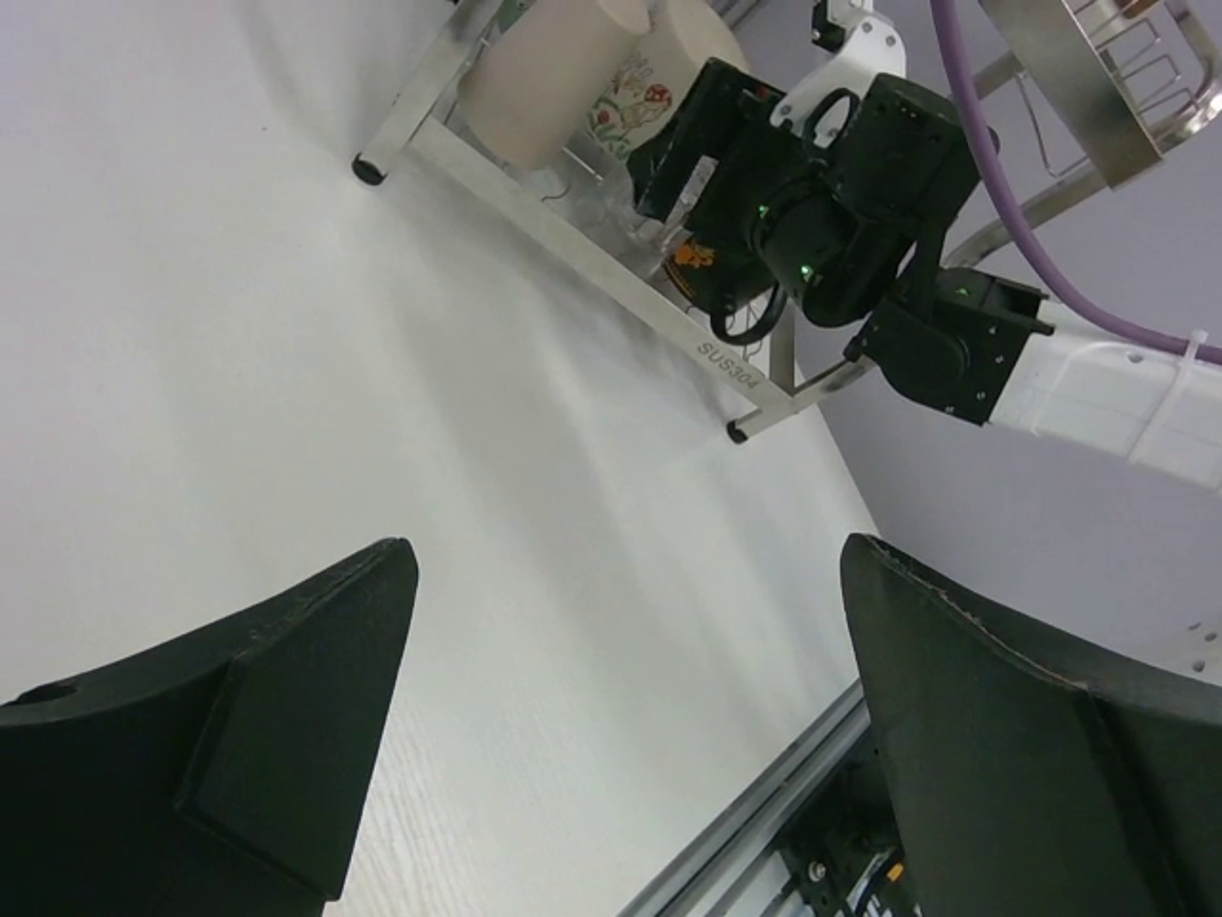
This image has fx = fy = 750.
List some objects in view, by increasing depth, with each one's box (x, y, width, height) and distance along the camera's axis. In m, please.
- metal dish rack: [353, 0, 516, 441], 0.484 m
- metal dish rack: [947, 0, 275, 266], 0.495 m
- beige cup: [458, 0, 191, 170], 0.503 m

